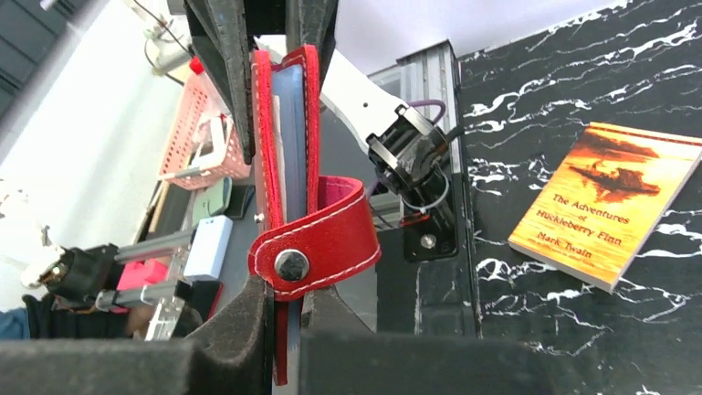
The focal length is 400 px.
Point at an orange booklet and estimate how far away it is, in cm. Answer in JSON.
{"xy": [590, 219], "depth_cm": 40.8}
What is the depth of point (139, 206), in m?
2.38
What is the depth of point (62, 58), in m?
2.12
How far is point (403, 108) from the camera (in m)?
0.45
